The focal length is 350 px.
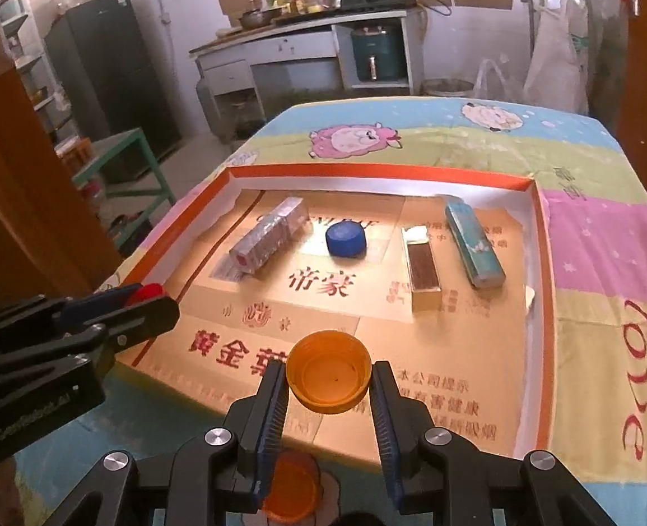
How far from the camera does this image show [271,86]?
5.817 ft

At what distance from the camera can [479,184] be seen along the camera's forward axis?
257 mm

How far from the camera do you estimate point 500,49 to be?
1405mm

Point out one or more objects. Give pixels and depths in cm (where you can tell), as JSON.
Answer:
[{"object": "clear box", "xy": [269, 234]}, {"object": "teal box", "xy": [475, 245], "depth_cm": 22.1}, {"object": "gold box", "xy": [420, 274], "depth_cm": 20.2}, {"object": "orange cap", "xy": [328, 371], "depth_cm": 12.0}, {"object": "cartoon tablecloth", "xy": [635, 346]}, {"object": "blue cap", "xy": [345, 240], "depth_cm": 25.0}]

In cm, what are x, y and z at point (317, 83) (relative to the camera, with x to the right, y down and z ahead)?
(-4.0, -103.7, 181.0)

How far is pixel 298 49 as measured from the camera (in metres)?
1.437

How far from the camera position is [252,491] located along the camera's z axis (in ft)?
0.210

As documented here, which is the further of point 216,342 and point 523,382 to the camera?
point 216,342

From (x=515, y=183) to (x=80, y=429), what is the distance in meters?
0.387

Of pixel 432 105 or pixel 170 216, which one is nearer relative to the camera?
pixel 170 216

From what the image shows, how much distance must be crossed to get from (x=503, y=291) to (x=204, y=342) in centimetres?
20.4

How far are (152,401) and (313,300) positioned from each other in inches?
5.17

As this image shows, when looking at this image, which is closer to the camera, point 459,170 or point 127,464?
point 127,464

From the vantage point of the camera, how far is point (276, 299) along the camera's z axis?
0.240m

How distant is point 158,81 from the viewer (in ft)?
7.486

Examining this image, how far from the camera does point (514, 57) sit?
1.392 metres

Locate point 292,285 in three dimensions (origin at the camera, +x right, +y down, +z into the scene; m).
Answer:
(-0.022, 0.016, 0.246)

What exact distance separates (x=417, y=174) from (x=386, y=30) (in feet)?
4.857
